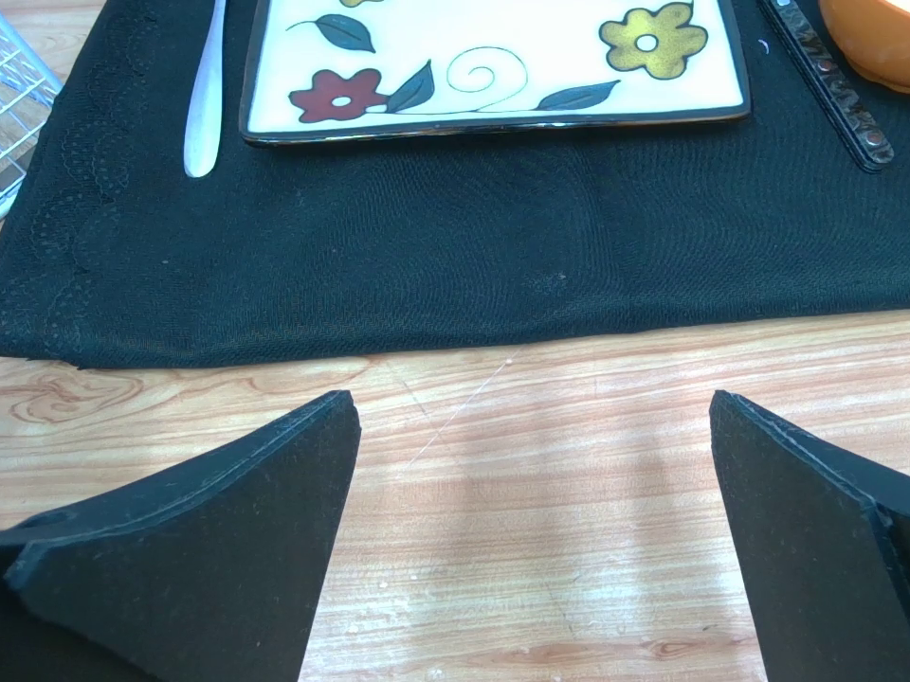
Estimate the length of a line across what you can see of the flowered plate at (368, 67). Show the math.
Actual size ≈ 21.2 cm
Opposite edges: (247, 71), (744, 71)
Apparent size = 744 - 247 = 497 px
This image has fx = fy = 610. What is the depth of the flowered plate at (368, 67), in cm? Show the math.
Distance from the camera = focal length * actual size / apparent size = 610 * 21.2 / 497 = 26.0 cm
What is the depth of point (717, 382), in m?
0.223
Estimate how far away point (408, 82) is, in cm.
26.8
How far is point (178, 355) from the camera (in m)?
0.216
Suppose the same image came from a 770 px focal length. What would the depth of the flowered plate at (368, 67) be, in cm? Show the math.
Distance from the camera = focal length * actual size / apparent size = 770 * 21.2 / 497 = 32.8 cm
